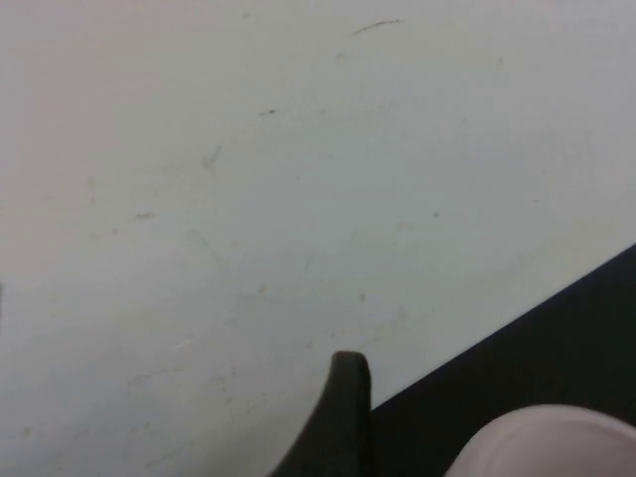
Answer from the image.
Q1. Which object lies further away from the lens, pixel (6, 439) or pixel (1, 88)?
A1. Pixel (6, 439)

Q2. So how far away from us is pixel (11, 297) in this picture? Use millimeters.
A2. Roughly 182mm

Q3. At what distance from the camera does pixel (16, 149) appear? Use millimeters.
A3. Roughly 166mm

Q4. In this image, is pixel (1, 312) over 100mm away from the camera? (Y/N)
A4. Y

